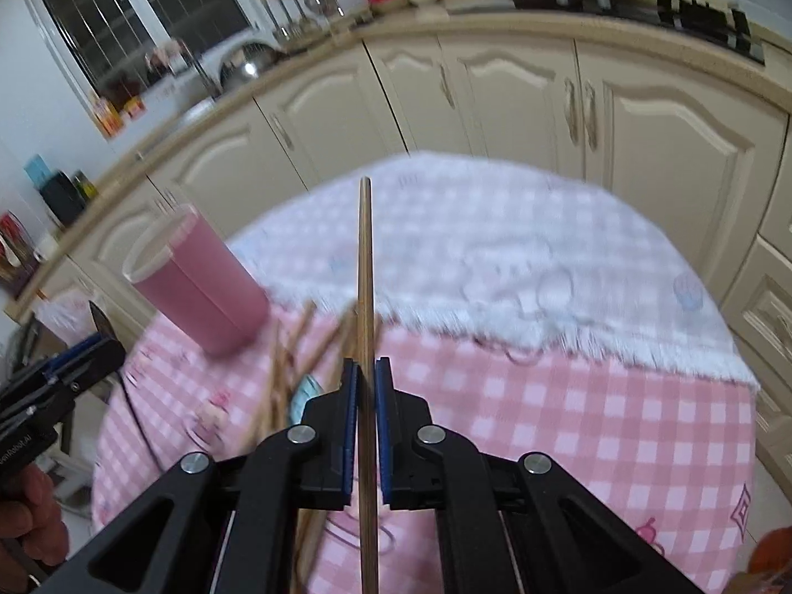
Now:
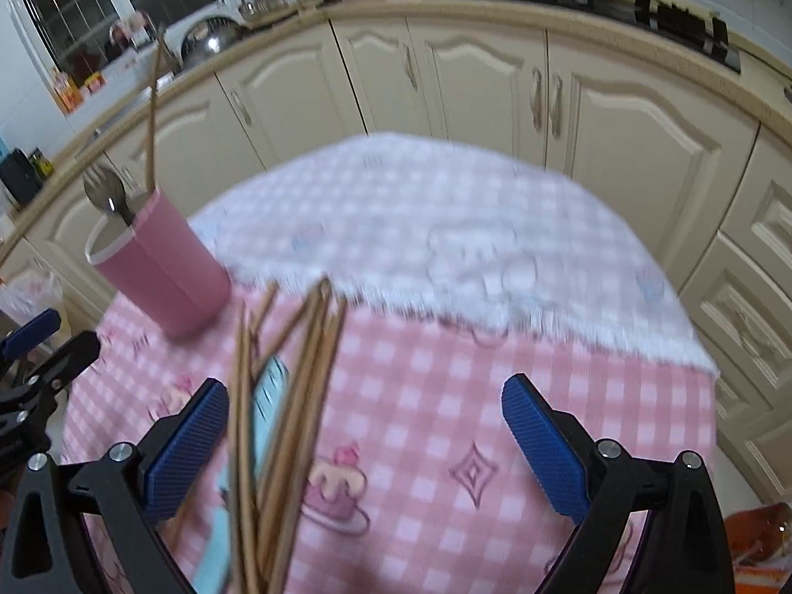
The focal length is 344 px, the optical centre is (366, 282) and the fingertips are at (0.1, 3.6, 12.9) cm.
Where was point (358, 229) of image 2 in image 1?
[393, 249]
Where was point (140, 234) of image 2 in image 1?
[178, 255]
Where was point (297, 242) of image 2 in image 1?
[334, 262]
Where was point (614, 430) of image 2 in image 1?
[650, 450]
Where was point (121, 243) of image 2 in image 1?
[159, 263]
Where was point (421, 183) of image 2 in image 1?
[457, 200]
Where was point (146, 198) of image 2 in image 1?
[184, 220]
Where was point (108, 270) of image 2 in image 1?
[147, 289]
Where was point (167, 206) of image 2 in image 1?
[205, 227]
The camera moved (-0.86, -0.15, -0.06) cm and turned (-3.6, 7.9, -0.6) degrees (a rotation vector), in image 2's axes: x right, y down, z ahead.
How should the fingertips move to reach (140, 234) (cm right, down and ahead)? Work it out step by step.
Match in image 1: (178, 255)
Lens distortion: too large to triangulate
Depth by eye: about 19.1 cm
Right of the camera: about -15.1 cm
Down from the camera: about -3.2 cm
Offset = (right, down, depth) - fingertips = (-15.1, -3.2, 19.1) - (0.1, 3.6, 12.9) = (-15.2, -6.8, 6.2) cm
Between the fingers? no
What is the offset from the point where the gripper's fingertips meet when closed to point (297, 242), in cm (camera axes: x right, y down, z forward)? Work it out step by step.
Match in image 1: (334, 262)
Lens distortion: too large to triangulate
Depth by eye: about 29.1 cm
Right of the camera: about -6.0 cm
Down from the camera: about -3.5 cm
Offset = (right, down, depth) - fingertips = (-6.0, -3.5, 29.1) - (0.1, 3.6, 12.9) = (-6.1, -7.1, 16.2) cm
Between the fingers? no
